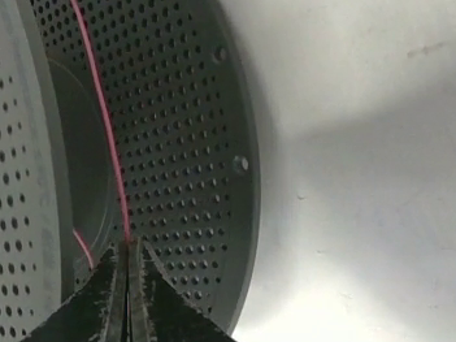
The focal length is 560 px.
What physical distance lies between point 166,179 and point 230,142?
0.093 ft

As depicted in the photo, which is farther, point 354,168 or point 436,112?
point 354,168

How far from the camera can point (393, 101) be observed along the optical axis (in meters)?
0.122

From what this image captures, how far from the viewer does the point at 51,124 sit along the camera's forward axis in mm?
104

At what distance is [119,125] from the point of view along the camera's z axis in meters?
0.187

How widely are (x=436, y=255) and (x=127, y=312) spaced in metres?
0.073

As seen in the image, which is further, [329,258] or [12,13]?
[329,258]

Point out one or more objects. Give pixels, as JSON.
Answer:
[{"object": "hair-thin red cable", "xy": [91, 58]}]

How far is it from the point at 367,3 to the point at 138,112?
8.6 centimetres

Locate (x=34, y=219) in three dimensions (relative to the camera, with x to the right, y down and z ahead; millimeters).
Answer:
(-41, 10, 110)

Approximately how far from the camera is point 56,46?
198 millimetres

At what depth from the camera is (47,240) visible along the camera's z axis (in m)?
0.108

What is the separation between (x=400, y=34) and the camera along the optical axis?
0.114 meters

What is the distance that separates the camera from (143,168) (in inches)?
7.31

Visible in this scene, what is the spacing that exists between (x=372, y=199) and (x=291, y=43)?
42 mm

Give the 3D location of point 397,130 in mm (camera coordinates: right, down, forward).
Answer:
(34, -9, 124)

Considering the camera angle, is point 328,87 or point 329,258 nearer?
point 328,87

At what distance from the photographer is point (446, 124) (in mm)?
115
